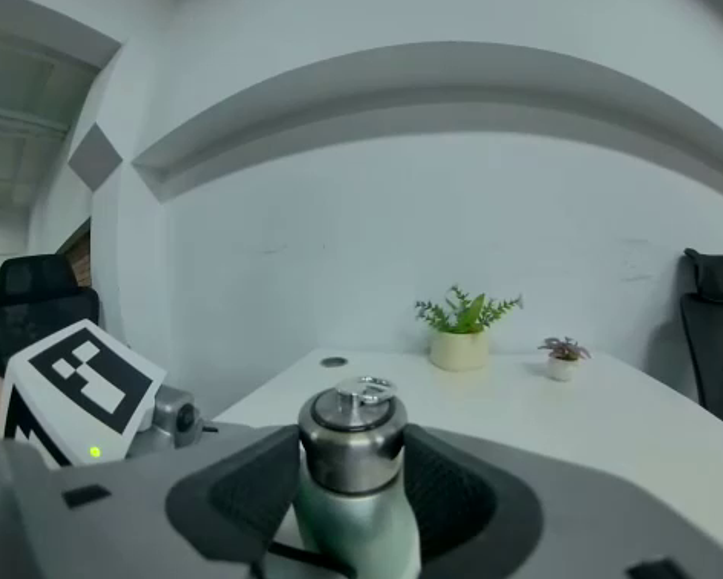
From the camera's point of view, is the steel lid located at (351,443) or the potted plant located at (466,328) farther away?
the potted plant
How far is point (504,140) from me, looking through this camera? Roughly is fine.
about 50 centimeters
Quick one: depth of point (285,146)? Roughly is fine.
about 63 centimeters
